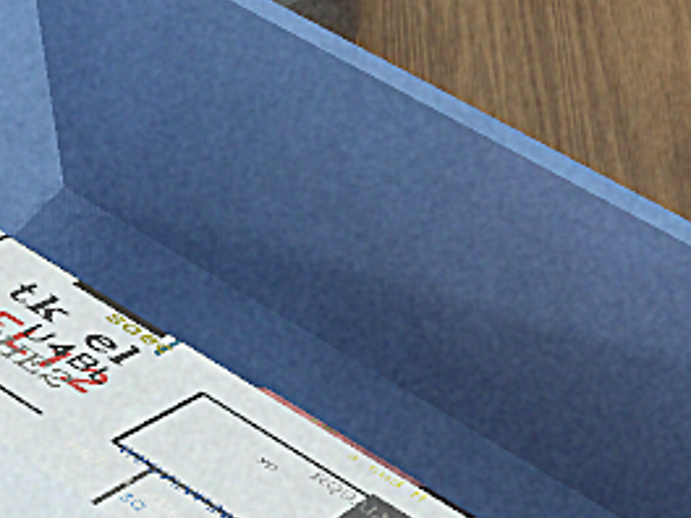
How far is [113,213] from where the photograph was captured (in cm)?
60.2

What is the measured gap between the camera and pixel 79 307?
16.48 inches

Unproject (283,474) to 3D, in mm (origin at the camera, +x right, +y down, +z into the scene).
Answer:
(-11, 39, 389)

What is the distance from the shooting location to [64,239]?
0.598 metres

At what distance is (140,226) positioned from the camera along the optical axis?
59.8 cm

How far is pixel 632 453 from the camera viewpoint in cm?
52.2

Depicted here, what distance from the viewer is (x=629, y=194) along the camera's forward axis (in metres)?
0.460

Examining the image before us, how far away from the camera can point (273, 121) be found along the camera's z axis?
518mm

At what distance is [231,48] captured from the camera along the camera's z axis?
1.665 ft

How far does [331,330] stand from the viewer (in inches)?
22.51
